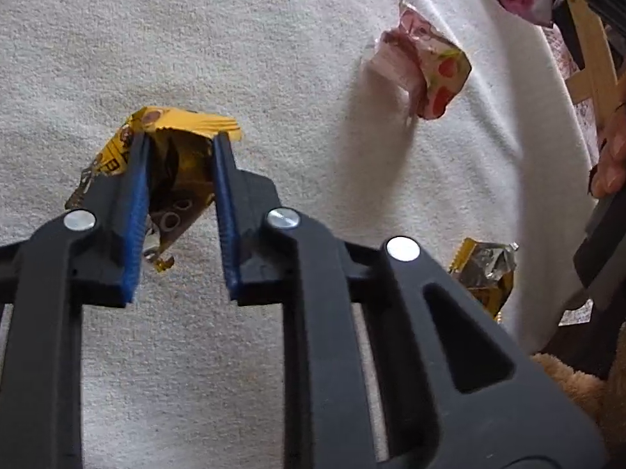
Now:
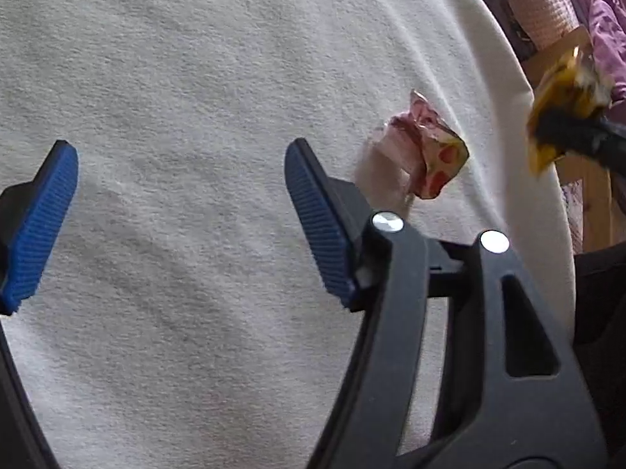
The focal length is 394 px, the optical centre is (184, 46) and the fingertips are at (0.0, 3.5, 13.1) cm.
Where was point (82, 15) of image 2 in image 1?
out of view
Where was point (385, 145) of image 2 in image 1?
[379, 63]
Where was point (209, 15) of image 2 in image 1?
out of view
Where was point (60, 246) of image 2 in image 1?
[28, 202]
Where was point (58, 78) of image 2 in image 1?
[10, 23]
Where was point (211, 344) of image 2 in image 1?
[207, 299]
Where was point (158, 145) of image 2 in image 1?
[122, 81]
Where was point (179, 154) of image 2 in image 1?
[147, 89]
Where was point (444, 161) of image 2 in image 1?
[444, 75]
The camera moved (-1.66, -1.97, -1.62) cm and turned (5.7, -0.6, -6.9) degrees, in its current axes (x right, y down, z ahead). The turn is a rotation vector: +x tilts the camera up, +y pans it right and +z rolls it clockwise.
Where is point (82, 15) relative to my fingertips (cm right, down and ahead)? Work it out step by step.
Same point in image 1: out of view, so can't triangulate
Depth by eye ~ 21.7 cm
Right of the camera ~ -5.8 cm
Down from the camera ~ -1.8 cm
From the fingertips = (right, down, depth) - fingertips = (-5.8, -1.8, 21.7) - (0.0, 3.5, 13.1) = (-5.8, -5.3, 8.6) cm
If I closed now, would that point be between the fingertips? no
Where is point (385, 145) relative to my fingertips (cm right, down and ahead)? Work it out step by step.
Same point in image 1: (379, 63)
Lens distortion: too large to triangulate
Depth by eye ~ 22.6 cm
Right of the camera ~ 13.1 cm
Down from the camera ~ 6.4 cm
From the fingertips = (right, down, depth) - fingertips = (13.1, 6.4, 22.6) - (0.0, 3.5, 13.1) = (13.1, 2.9, 9.5) cm
If I closed now, would that point be between the fingertips? no
